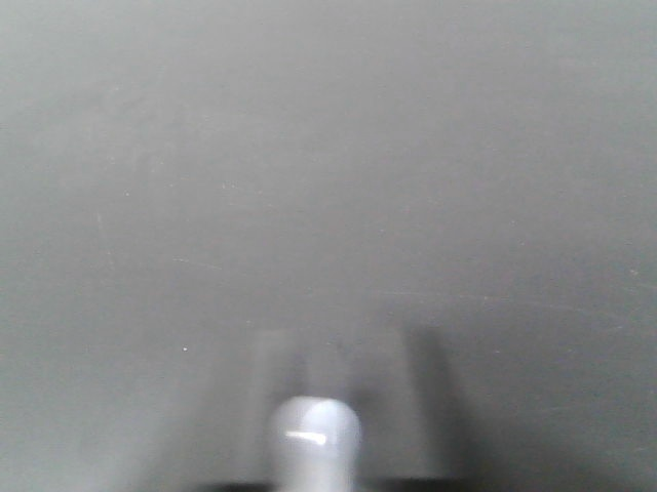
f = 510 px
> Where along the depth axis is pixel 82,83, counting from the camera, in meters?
0.352 m
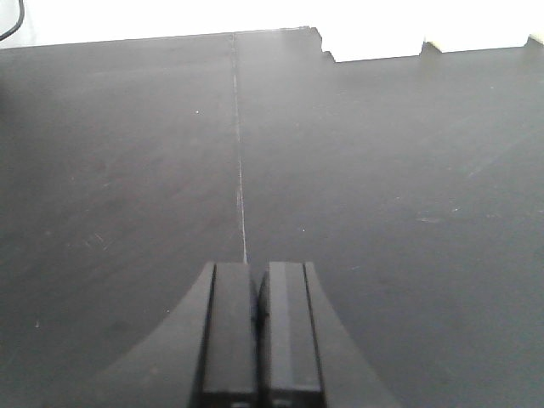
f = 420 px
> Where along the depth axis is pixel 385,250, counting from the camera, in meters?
0.305 m
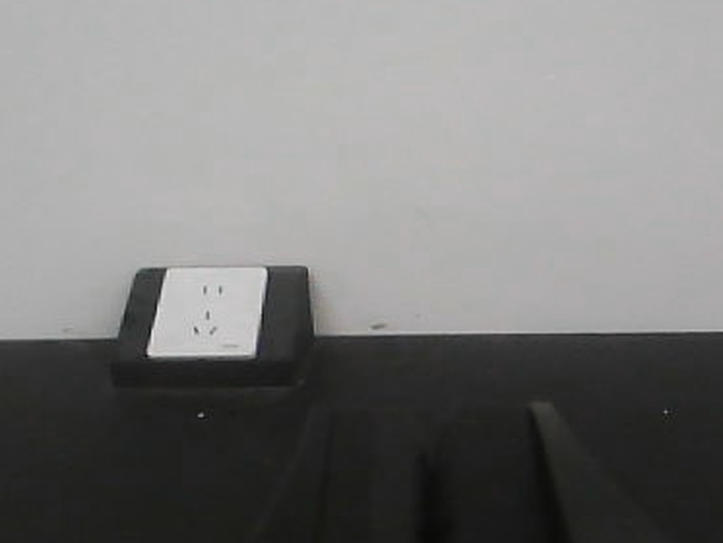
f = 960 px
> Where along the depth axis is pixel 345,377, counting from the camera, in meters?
0.777 m
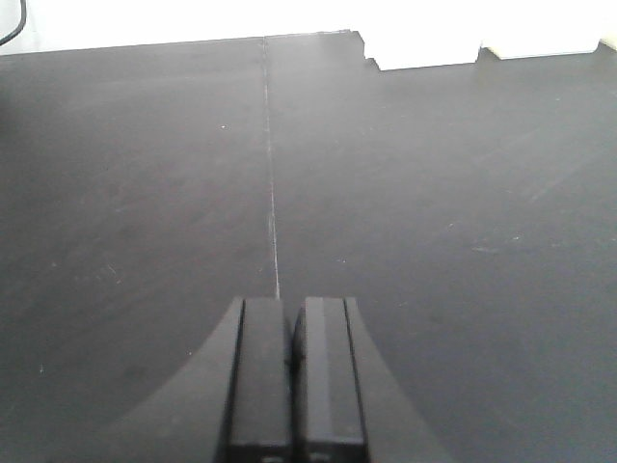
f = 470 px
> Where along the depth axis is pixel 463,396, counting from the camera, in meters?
0.243 m
